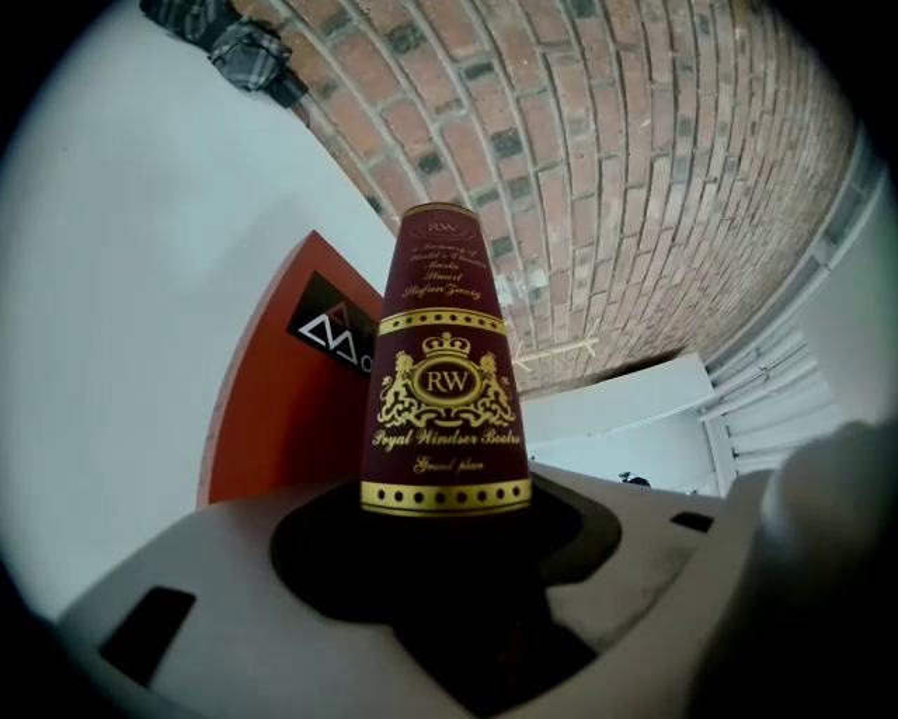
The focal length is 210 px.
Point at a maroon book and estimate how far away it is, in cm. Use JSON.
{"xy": [444, 430], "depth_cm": 8.7}
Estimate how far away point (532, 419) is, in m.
1.08
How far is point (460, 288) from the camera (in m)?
0.11
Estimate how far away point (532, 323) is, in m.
0.62
